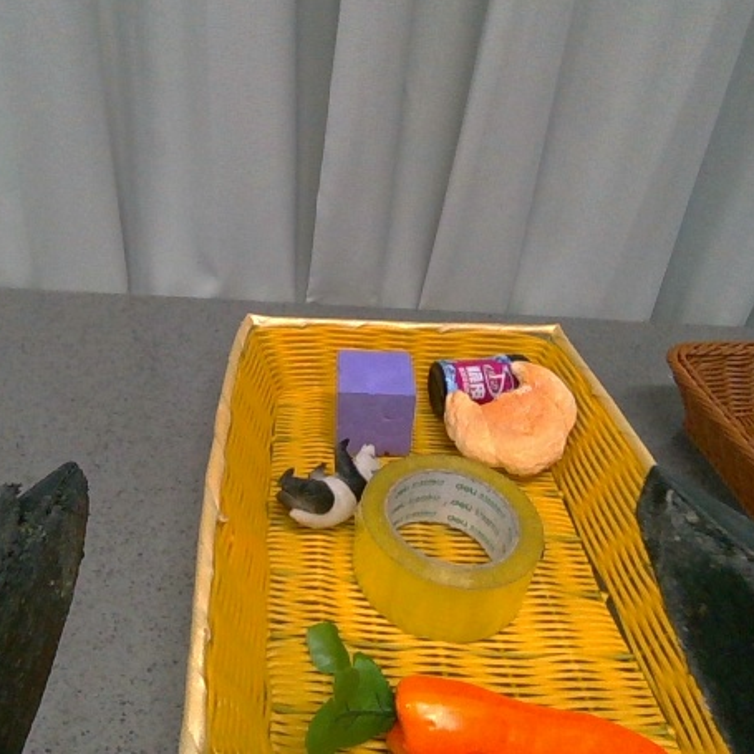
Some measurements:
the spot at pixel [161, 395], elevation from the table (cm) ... 0
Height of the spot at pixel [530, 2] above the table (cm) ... 30
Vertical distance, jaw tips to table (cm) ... 27
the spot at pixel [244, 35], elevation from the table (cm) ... 27
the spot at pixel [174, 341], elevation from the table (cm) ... 0
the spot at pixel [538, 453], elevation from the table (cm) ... 4
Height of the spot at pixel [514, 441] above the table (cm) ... 5
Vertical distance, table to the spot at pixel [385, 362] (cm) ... 7
